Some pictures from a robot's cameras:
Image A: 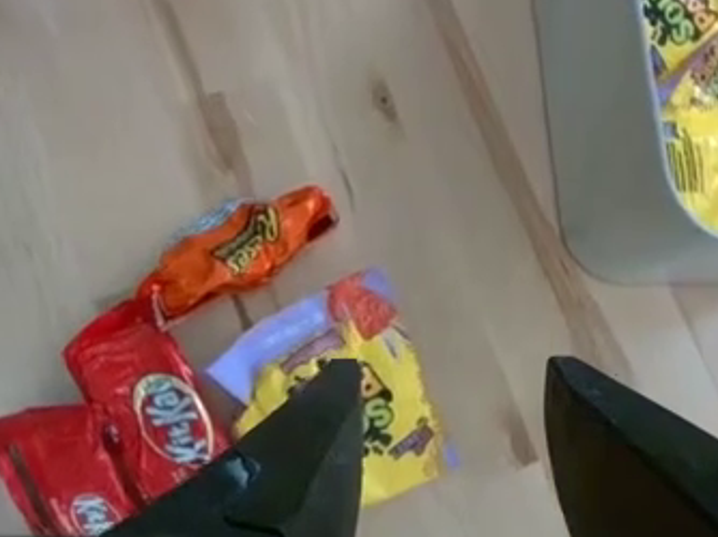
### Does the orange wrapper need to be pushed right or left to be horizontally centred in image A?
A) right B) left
A

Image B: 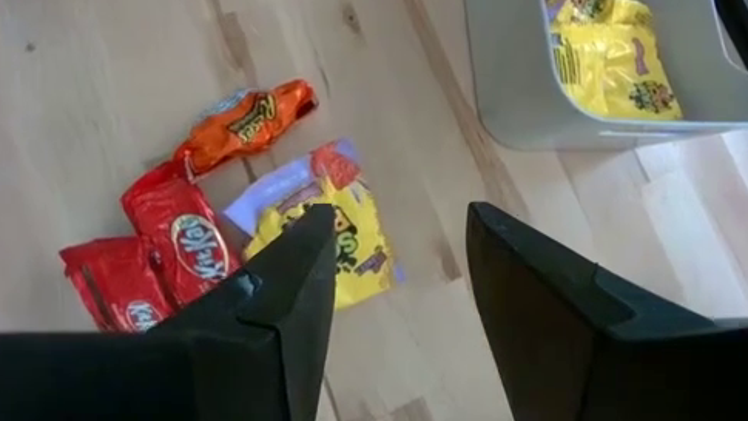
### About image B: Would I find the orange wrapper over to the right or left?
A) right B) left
B

